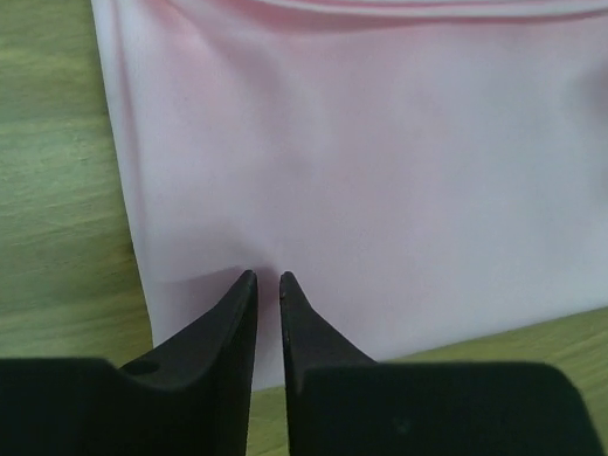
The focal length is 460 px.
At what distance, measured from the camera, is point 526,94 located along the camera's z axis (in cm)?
17.9

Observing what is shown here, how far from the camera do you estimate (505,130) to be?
17.9 cm

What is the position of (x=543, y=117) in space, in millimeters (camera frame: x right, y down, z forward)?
(95, -44, 183)

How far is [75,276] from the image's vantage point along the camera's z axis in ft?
0.472

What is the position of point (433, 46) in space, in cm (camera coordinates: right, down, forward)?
(4.6, -6.5, 16.4)

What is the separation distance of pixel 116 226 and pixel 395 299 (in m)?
0.105

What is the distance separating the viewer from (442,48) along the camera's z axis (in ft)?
0.541

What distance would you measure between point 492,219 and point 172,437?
0.161 metres

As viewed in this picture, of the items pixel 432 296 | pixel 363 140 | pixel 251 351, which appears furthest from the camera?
pixel 432 296

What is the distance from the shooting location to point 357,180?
6.44 inches

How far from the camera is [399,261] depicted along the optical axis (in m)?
0.175

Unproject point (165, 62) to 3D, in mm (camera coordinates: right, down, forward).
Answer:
(-42, -50, 137)

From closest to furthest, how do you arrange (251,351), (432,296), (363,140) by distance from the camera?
1. (251,351)
2. (363,140)
3. (432,296)

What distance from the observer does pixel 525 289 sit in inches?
7.66

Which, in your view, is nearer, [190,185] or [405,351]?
[190,185]

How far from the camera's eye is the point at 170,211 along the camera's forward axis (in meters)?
0.146

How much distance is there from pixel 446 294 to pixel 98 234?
130mm

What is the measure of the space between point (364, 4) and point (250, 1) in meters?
0.038

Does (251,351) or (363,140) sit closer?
(251,351)

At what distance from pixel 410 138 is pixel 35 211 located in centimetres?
12.8

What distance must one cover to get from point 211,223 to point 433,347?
0.340 feet

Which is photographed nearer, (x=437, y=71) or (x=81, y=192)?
(x=81, y=192)

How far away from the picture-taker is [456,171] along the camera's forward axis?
6.89 inches
